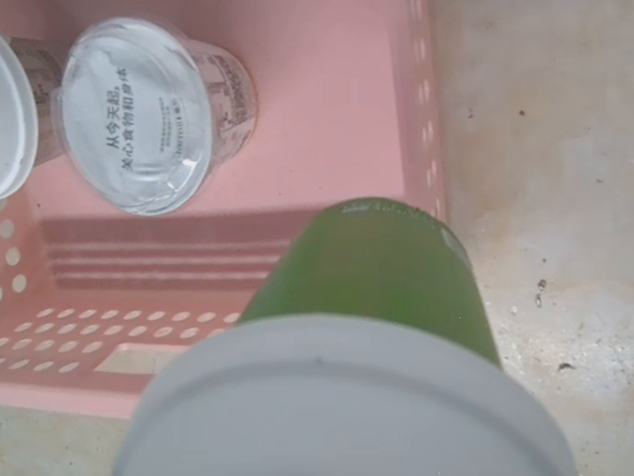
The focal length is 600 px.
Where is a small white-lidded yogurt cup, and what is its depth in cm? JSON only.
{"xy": [158, 94], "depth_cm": 23.0}
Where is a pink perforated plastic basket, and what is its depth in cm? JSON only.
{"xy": [34, 282], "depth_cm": 32.9}
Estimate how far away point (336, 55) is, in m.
0.260
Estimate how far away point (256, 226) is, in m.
0.299
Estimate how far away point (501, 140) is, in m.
0.249
